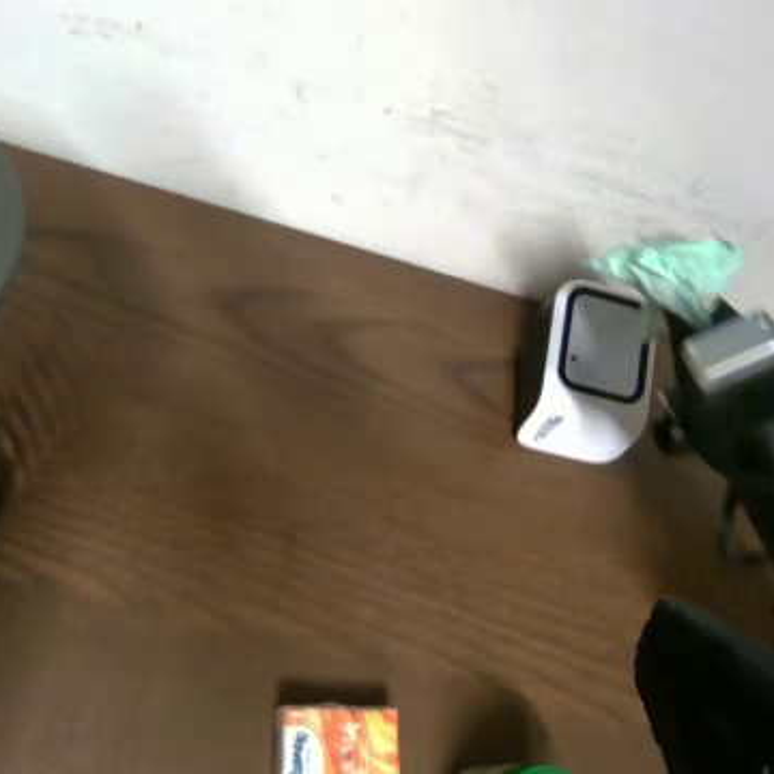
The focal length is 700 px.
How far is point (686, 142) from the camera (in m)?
0.492
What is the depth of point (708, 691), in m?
0.081
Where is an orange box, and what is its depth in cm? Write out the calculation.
Pixel: (336, 740)
Endpoints: (280, 739), (396, 739)
Span in pixels = 396 - 280 = 116 px
Physical span: about 7.0 cm
Distance = focal length * physical span / span in pixels = 700 * 7.0 / 116 = 42.2 cm
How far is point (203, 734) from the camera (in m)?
0.419
